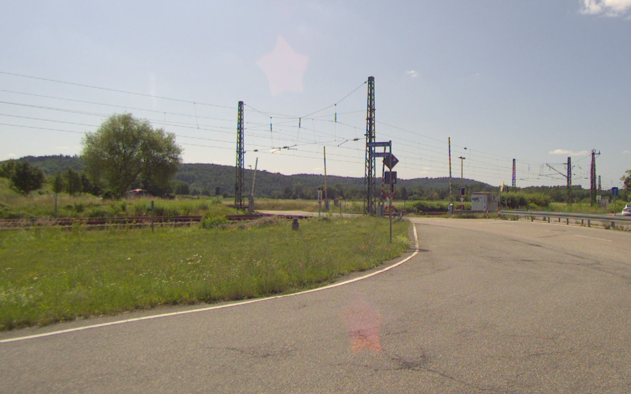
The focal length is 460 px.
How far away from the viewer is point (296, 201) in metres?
64.1

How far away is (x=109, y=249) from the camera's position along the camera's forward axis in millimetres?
14592

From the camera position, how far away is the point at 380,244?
1427cm

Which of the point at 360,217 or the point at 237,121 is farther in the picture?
the point at 237,121

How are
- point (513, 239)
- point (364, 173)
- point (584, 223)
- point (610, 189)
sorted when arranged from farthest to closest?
point (610, 189), point (364, 173), point (584, 223), point (513, 239)

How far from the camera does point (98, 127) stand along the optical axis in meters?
62.1

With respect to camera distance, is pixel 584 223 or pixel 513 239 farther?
pixel 584 223

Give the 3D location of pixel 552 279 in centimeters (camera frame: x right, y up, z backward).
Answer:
(441, -146, -836)

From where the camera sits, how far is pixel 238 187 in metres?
49.1

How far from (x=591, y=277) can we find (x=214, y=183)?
44.0 metres

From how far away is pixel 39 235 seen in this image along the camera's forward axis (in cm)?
1962

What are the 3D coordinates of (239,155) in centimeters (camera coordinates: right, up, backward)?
(-801, 430, -4893)

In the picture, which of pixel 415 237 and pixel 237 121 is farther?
pixel 237 121

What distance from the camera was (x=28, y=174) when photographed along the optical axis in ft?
245

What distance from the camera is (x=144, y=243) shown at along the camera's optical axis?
1688 cm

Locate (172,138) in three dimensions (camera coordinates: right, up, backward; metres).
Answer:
(-21.22, 8.41, -69.62)

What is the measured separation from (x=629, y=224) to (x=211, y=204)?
3435 cm

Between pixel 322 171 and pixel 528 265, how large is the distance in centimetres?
4626

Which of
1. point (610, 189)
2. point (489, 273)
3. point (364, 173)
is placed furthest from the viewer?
point (610, 189)

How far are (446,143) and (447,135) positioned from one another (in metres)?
0.74

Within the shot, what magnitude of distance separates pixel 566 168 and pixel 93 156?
72.8 m

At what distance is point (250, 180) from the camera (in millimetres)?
48299

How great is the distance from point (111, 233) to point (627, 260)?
63.3 ft
